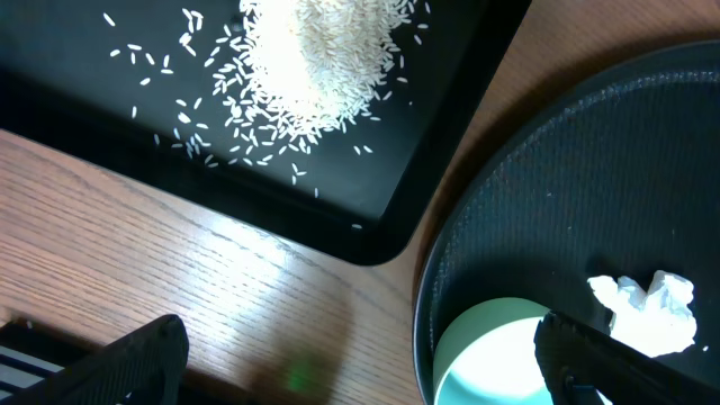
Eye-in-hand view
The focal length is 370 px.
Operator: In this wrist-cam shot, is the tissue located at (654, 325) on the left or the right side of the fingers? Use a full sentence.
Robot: In this image, the tissue located at (654, 325) sits on the gripper's right.
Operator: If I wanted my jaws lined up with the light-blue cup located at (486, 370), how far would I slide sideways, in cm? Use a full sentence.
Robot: The horizontal offset in the image from the tool tip to the light-blue cup located at (486, 370) is 9.4 centimetres right.
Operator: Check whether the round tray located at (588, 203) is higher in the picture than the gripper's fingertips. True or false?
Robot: True.
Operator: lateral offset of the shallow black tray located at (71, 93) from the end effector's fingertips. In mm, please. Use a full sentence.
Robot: The left-right offset of the shallow black tray located at (71, 93) with respect to the end effector is 166 millimetres left.
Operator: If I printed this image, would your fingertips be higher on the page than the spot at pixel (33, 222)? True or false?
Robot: False.
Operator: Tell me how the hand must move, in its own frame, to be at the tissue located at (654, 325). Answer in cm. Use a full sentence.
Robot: Measured from the fingertips in the tool frame, the tissue located at (654, 325) lies 20.4 centimetres right, 11.5 centimetres down and 11.8 centimetres forward.
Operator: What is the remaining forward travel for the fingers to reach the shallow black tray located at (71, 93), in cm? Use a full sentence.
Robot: In the pointing direction, the distance still to close between the jaws and the shallow black tray located at (71, 93) is 14.1 centimetres.
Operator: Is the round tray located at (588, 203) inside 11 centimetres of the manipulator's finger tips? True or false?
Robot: False.
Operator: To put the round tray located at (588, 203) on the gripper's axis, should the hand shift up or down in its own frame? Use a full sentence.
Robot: In the gripper's frame, the vertical direction toward the round tray located at (588, 203) is down.
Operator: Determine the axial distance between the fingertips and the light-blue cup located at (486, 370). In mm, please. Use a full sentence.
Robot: The axial distance from the jaws to the light-blue cup located at (486, 370) is 120 millimetres.
